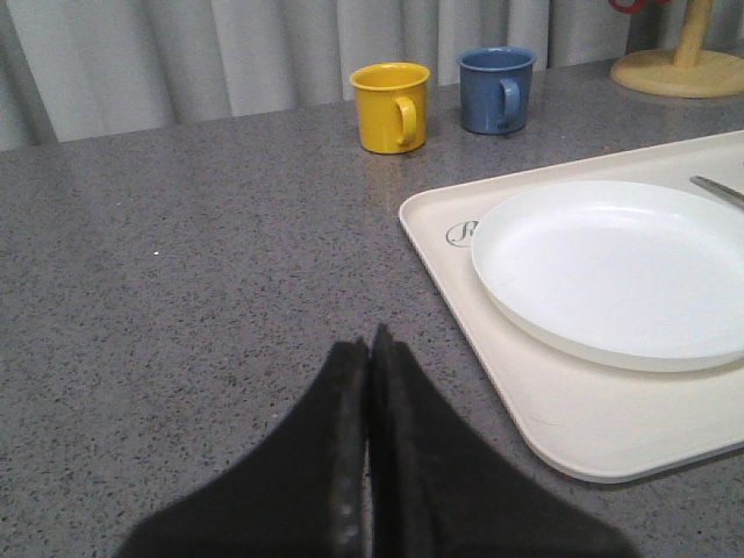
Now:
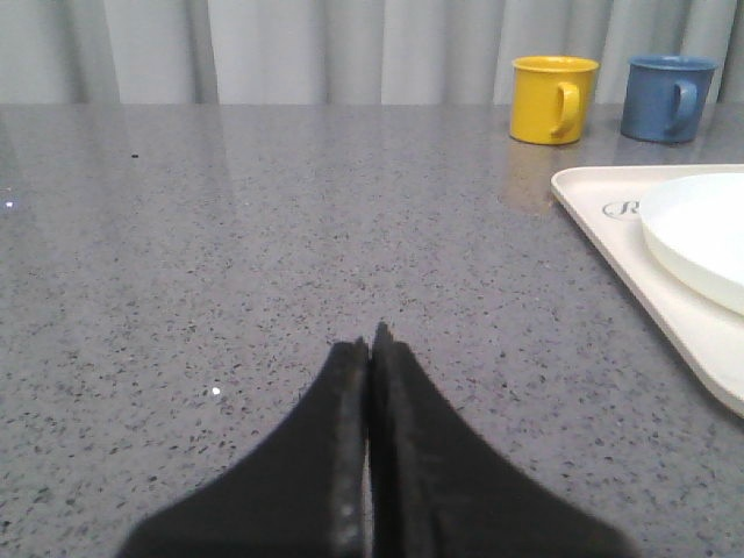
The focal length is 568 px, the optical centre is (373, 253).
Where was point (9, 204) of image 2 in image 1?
out of view
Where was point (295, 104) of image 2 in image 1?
[145, 131]
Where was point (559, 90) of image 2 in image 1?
[397, 106]
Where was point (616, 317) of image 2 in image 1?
[455, 368]
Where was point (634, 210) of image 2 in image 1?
[472, 233]
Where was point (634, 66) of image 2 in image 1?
[462, 68]
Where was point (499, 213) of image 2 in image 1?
[355, 256]
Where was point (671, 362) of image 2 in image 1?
[497, 410]
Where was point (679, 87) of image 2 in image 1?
[503, 86]
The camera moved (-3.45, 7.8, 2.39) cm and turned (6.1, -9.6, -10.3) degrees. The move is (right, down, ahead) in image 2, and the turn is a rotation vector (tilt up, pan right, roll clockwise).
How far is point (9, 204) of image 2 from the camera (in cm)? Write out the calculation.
Same point in image 1: out of view, so can't triangulate
Depth ≈ 40.7 cm
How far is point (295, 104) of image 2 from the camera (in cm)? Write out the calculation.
Same point in image 1: (145, 131)
Lens distortion: small
Without the rotation = (145, 131) rotated by (-6.1, 9.6, 10.3) degrees = (270, 169)
Shift in y = 169 − 104 = 65 px
Pixels from centre = 169 − 253 = -84 px
Depth = (focal length × move down − pixels from centre × move ahead) / shift = (568 × 7.8 − (-84) × 2.39) / 65 = (4430.4 − (-200.76)) / 65 = 4631.16 / 65 = 71.2 cm
